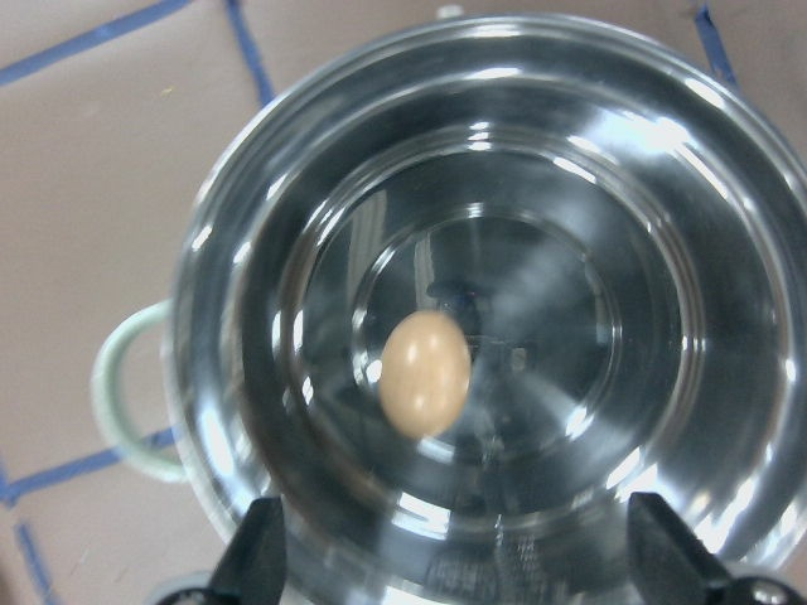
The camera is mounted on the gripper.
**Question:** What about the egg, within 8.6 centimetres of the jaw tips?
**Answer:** no

